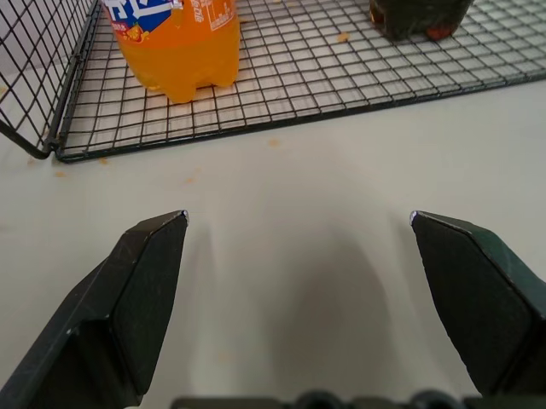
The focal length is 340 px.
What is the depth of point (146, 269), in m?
0.07
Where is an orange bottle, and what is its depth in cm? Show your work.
Pixel: (178, 42)
Opposite edges: (122, 51), (238, 51)
Apparent span = 238 - 122 = 116 px
True span ≈ 5.8 cm
Depth = focal length × true span / apparent span = 340 × 5.8 / 116 = 17.0 cm
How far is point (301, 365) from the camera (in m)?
0.10
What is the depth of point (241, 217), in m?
0.13
